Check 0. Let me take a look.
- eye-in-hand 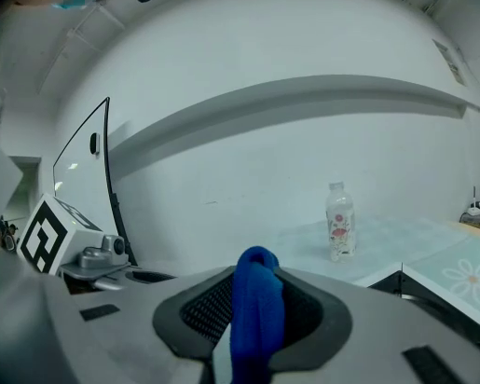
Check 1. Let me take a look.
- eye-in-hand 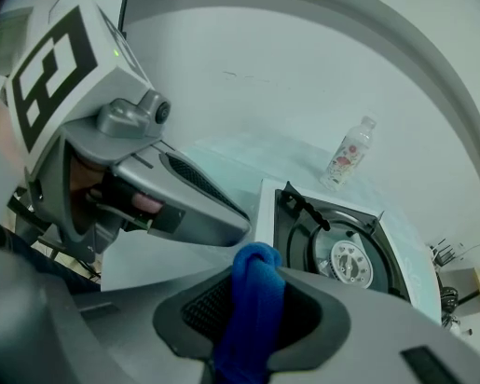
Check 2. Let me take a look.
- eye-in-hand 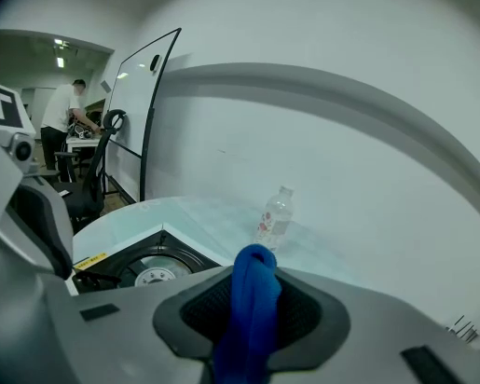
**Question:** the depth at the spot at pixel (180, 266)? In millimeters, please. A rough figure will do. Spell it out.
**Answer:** two hundred thirty-one millimetres

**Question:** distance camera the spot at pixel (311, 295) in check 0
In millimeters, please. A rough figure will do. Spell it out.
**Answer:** fifty-three millimetres

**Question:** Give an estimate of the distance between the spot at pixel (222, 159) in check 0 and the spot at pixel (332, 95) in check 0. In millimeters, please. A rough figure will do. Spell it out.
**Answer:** seven hundred thirty-seven millimetres

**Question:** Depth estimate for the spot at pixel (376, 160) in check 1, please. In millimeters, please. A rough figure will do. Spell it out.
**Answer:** five hundred eighty-two millimetres

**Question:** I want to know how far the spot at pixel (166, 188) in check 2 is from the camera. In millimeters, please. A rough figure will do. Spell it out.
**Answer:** one thousand two hundred thirty-four millimetres

